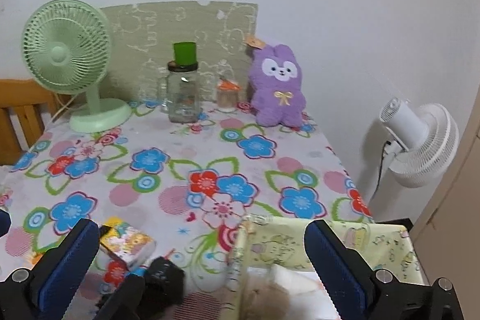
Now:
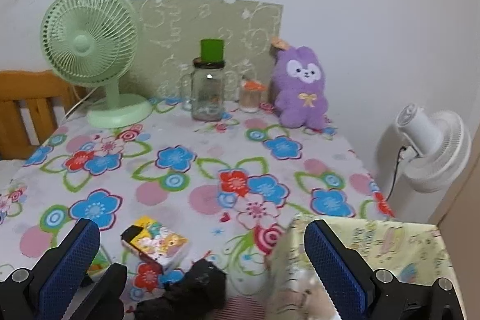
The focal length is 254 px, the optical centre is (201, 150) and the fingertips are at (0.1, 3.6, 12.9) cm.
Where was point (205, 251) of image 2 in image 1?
[169, 249]
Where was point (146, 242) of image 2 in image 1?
[114, 240]
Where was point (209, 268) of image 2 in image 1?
[165, 266]
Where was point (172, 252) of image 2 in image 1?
[136, 250]
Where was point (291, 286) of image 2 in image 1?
[230, 286]
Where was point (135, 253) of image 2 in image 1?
[104, 251]
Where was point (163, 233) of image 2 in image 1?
[129, 232]
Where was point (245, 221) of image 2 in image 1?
[211, 220]
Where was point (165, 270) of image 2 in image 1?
[130, 267]
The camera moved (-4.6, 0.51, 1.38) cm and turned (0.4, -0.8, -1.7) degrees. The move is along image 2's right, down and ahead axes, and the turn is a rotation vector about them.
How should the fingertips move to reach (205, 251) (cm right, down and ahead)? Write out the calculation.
Same point in image 1: (169, 249)
Lens distortion: too large to triangulate
Depth ≈ 29.7 cm
Right of the camera ≈ 0.5 cm
Down from the camera ≈ 12.5 cm
From the fingertips = (right, down, depth) - fingertips = (0.5, 12.5, 29.7) - (0.1, 3.6, 12.9) = (0.4, 8.9, 16.8) cm
Would the fingertips close on that exact spot? no
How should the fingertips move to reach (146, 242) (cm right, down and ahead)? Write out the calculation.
Same point in image 1: (114, 240)
Lens distortion: too large to triangulate
Depth ≈ 28.3 cm
Right of the camera ≈ -6.5 cm
Down from the camera ≈ 10.9 cm
From the fingertips = (right, down, depth) - fingertips = (-6.5, 10.9, 28.3) - (0.1, 3.6, 12.9) = (-6.6, 7.3, 15.4) cm
Would the fingertips close on that exact spot? no
